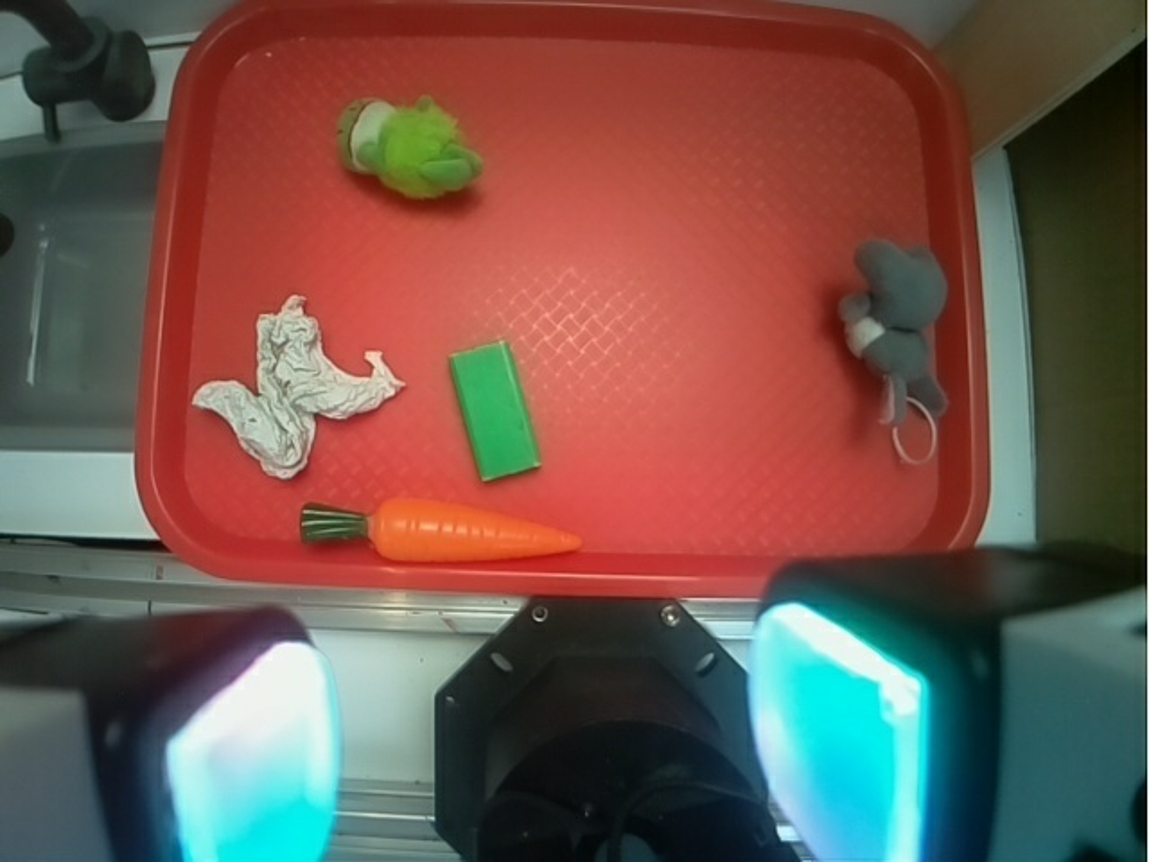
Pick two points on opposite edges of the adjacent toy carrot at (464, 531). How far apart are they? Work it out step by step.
True size ≈ 11.8 cm
Edges: (300, 531), (564, 531)
Apparent size = 564 - 300 = 264 px
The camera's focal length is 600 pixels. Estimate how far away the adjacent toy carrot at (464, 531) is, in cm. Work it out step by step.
Depth = focal length · true size / apparent size = 600 · 11.8 / 264 = 26.8 cm
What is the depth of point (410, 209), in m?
0.293
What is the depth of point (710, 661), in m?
0.262
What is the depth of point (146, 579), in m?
0.277
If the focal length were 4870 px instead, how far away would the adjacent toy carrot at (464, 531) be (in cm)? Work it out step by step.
Depth = focal length · true size / apparent size = 4870 · 11.8 / 264 = 217.7 cm
